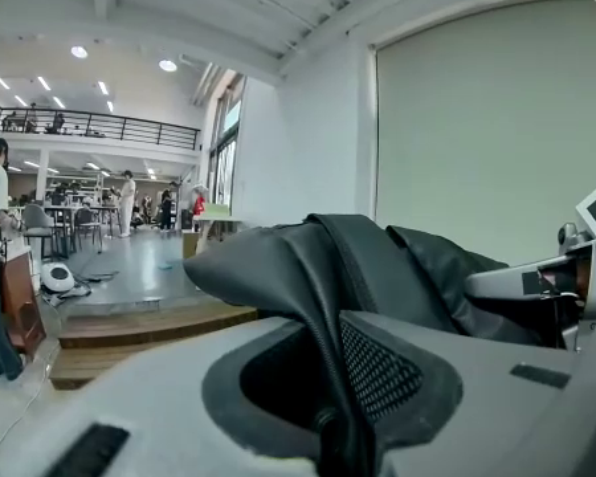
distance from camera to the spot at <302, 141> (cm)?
162.7 centimeters.

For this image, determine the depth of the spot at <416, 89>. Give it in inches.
38.1 inches.

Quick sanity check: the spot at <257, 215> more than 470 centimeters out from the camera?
No.

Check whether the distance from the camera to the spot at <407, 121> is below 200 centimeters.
Yes.

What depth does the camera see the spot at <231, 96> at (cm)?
461.9 centimeters.

